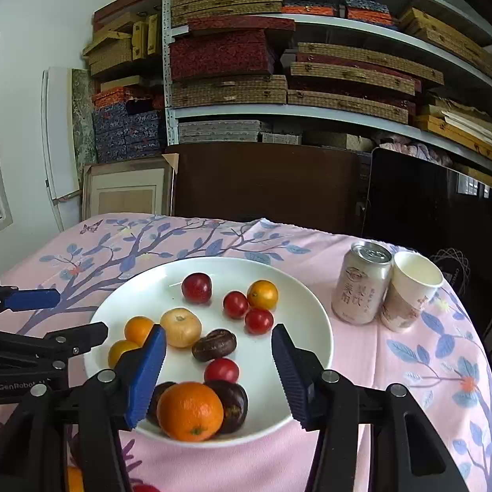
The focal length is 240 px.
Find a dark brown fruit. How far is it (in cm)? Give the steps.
Pixel: (214, 345)
Opposite edges: (191, 352), (236, 337)
Span in pixels = √((236 − 191)² + (352 − 337)²) = 47 px
Physical span ≈ 4.4 cm
Distance from the camera = focal length × physical span ÷ span in pixels = 240 × 4.4 ÷ 47 = 22.5 cm
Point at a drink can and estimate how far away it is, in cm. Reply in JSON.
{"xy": [360, 289], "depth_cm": 23.8}
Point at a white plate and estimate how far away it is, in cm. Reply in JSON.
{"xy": [301, 299], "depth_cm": 27.0}
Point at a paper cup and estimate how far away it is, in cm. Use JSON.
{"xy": [412, 291], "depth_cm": 20.3}
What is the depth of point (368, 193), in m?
0.77
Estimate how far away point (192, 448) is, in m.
0.16
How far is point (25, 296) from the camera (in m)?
0.16
